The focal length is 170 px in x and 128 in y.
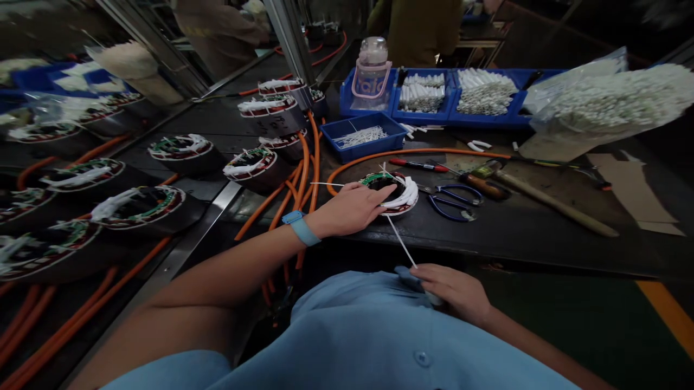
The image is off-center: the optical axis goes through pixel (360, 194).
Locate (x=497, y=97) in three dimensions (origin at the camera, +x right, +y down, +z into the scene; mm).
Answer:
(349, -326, 432)

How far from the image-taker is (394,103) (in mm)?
480

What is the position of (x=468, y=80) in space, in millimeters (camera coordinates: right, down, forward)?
(290, -403, 455)

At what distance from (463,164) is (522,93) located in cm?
26.9

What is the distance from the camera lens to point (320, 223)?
0.239m

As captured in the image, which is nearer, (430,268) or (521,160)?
(430,268)

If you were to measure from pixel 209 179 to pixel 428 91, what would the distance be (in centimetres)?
69.2

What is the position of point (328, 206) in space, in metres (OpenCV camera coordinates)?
(-0.047, 0.026, 0.254)

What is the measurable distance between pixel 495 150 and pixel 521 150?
0.057 metres

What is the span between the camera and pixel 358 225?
24.7 cm

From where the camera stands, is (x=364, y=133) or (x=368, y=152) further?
(x=364, y=133)

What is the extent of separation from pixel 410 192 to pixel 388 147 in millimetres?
223

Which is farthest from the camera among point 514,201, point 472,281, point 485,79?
point 485,79

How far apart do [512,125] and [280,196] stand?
0.653m

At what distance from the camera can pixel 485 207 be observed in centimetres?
35.5

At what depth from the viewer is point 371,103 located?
540mm

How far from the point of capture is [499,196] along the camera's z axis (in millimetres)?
355

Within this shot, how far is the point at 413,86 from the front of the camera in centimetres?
50.0

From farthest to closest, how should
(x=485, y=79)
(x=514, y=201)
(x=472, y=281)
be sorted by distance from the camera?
(x=485, y=79) → (x=514, y=201) → (x=472, y=281)

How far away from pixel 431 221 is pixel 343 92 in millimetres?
520

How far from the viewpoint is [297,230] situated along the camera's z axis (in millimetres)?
228

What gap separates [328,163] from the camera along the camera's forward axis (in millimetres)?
455
